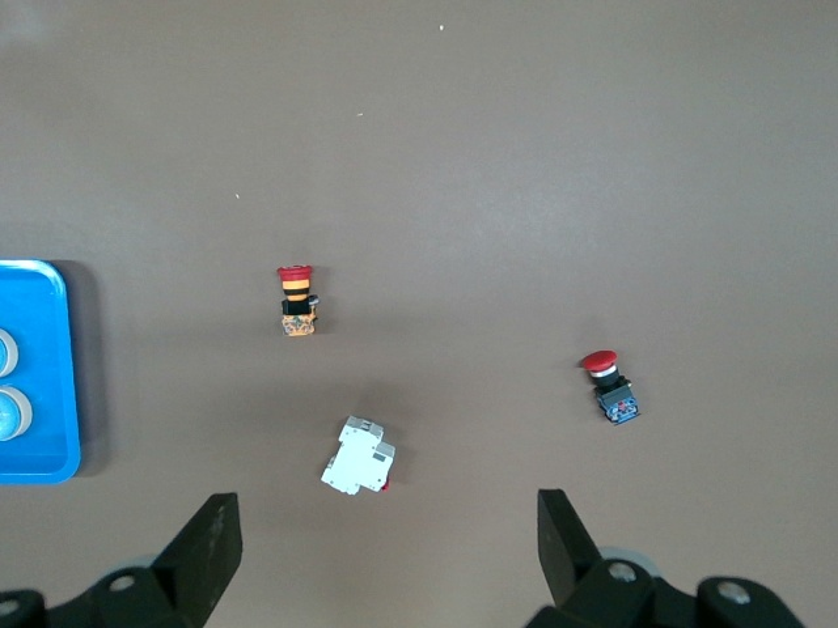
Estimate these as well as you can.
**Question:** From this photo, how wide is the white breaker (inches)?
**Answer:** 2.4

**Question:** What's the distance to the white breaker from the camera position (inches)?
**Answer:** 22.5

